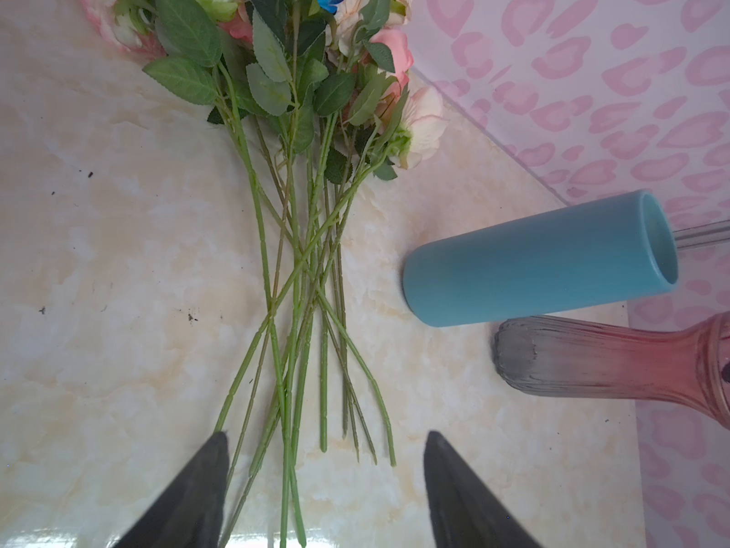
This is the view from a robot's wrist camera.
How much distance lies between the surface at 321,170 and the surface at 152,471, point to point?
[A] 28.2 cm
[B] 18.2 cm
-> [A] 28.2 cm
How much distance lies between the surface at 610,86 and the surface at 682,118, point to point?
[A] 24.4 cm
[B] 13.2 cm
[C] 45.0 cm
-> [B] 13.2 cm
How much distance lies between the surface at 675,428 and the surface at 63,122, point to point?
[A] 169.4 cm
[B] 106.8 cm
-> [B] 106.8 cm
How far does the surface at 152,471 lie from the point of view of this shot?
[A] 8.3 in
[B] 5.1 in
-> [A] 8.3 in
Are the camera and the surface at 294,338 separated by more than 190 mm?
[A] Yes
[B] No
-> [A] Yes
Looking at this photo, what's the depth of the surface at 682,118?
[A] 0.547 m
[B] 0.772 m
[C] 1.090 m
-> [A] 0.547 m
